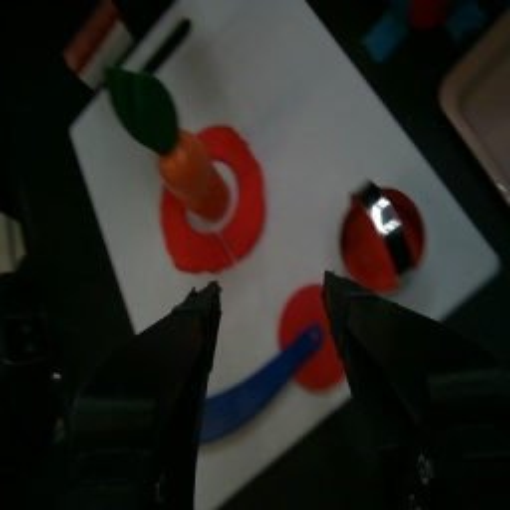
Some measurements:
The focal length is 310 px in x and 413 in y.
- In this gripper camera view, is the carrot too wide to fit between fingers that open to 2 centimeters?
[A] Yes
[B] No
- [A]
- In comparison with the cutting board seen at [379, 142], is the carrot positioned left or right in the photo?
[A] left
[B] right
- [A]
